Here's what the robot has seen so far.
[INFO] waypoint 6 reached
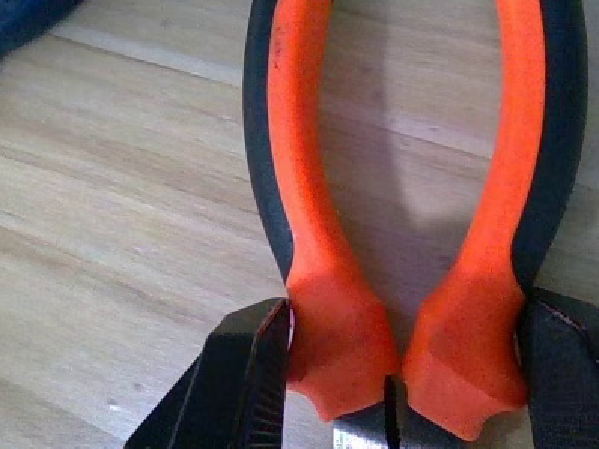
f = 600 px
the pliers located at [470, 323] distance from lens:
3.5in
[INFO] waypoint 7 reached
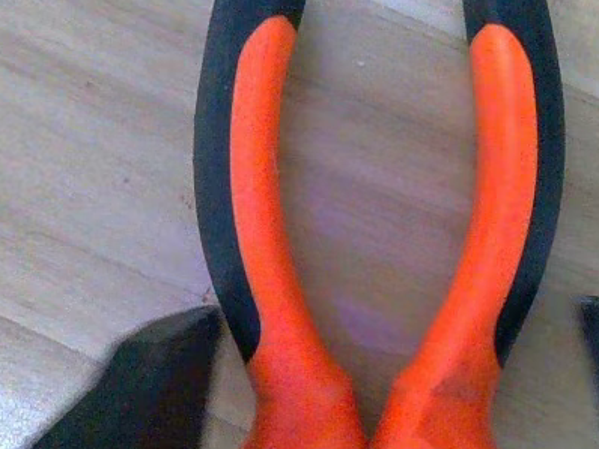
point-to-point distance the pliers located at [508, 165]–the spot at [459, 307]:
0.9in
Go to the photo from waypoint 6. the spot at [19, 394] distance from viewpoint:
5.6in
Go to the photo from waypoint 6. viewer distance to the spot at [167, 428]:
2.7in
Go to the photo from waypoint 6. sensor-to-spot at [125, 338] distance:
5.2in
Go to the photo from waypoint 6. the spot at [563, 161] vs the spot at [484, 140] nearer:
The spot at [563, 161]
